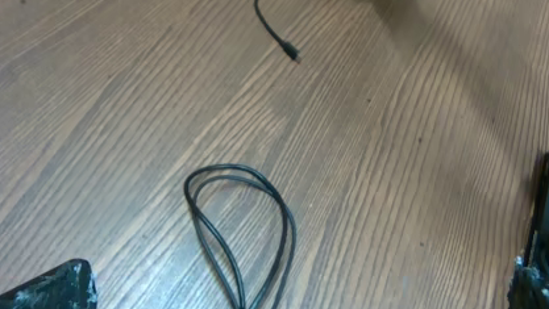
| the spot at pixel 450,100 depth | 53.6cm |
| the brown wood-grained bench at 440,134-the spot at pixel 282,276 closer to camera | the spot at pixel 282,276 |
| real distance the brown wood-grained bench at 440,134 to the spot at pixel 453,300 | 19.5cm |
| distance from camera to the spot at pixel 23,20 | 51.8cm |
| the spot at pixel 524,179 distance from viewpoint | 49.1cm |
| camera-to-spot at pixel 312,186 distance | 45.7cm |
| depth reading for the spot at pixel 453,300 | 41.4cm |
